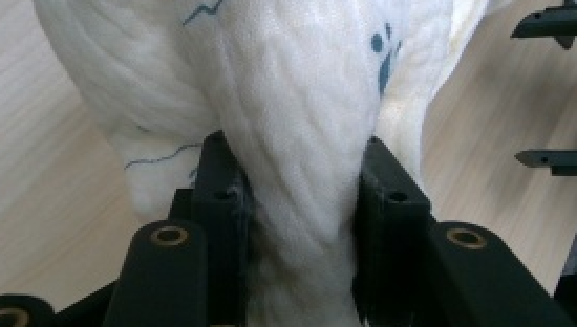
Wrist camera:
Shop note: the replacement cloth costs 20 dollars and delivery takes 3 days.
Estimate depth: pixel (296, 49). A rough figure will do.
0.08 m.
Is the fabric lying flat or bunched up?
Bunched up
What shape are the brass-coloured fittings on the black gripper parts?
Round rings
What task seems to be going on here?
A gripper seems to be picking up or handling a white printed cloth.
What distance is there between the cloth at (257, 19) and pixel (546, 160)? A rough figure will do.
0.26 m.
Need depth of the cloth at (257, 19) from the camera. A rough figure will do.
0.08 m.
Estimate the real-world distance between pixel (372, 162) and pixel (521, 86). A rough figure will do.
0.30 m.
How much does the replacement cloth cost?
20 dollars
